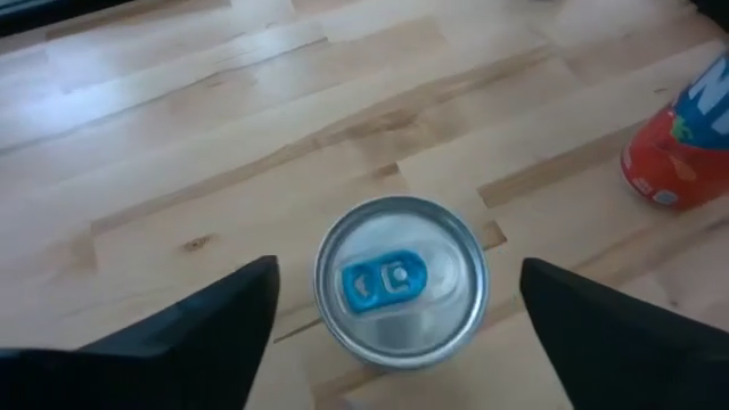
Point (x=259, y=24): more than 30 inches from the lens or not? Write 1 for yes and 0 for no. 0
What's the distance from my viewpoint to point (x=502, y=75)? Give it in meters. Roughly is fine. about 0.31 meters
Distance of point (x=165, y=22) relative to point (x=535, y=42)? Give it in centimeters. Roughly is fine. about 35 centimeters
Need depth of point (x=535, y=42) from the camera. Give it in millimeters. about 330 millimeters
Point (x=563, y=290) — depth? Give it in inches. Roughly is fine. about 3 inches
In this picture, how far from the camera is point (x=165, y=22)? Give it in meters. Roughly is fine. about 0.35 meters
